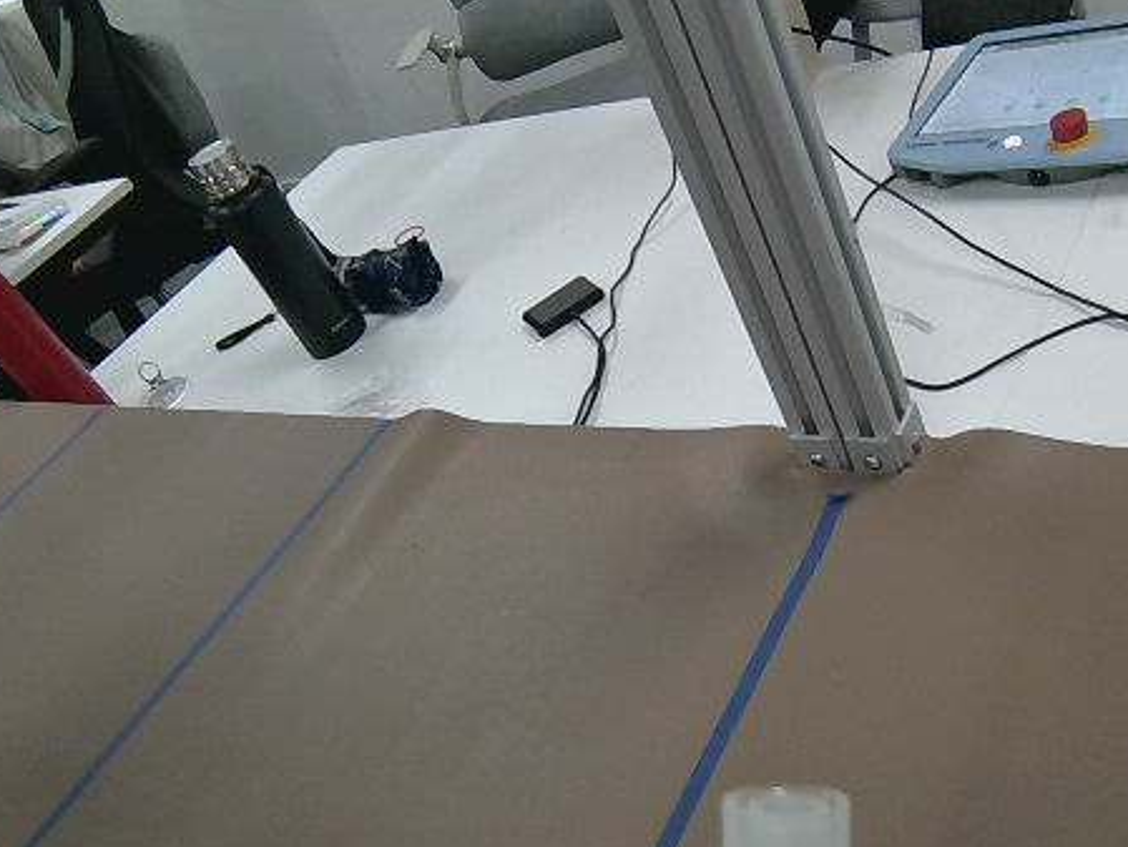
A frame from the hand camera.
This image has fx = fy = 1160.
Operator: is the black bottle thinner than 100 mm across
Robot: Yes
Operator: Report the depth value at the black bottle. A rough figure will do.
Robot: It's roughly 1134 mm from the lens.
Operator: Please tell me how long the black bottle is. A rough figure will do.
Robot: Estimated 232 mm.
